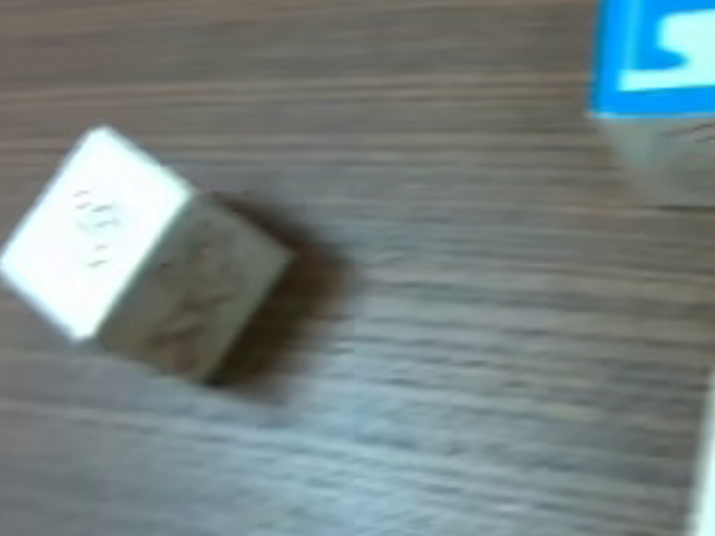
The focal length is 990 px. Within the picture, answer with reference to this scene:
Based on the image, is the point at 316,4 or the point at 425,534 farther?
the point at 316,4

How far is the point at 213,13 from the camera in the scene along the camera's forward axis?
0.735 ft

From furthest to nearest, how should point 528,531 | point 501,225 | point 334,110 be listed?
point 334,110 → point 501,225 → point 528,531

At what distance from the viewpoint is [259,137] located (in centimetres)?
20.4

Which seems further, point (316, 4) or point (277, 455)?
point (316, 4)

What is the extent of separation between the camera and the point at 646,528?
138 millimetres

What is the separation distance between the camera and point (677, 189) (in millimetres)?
147

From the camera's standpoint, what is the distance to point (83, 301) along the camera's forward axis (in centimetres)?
16.9

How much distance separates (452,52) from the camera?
18.8cm

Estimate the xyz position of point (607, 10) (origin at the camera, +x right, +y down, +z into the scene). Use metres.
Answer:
(0.035, -0.036, 0.137)

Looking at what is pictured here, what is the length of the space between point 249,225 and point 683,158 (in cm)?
7.9

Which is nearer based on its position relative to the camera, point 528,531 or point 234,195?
point 528,531

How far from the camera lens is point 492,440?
0.155m

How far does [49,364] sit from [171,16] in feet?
0.264

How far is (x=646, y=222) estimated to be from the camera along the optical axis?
0.155 m

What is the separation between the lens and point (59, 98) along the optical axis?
9.41 inches

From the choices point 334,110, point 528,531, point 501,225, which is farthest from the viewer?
point 334,110

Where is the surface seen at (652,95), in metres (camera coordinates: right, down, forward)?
(0.040, -0.023, 0.129)

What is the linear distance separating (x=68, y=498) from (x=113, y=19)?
0.359 feet

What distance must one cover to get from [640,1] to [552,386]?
0.196 ft

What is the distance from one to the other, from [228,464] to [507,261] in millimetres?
61

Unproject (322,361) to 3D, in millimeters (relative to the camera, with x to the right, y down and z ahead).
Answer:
(-5, 17, 177)
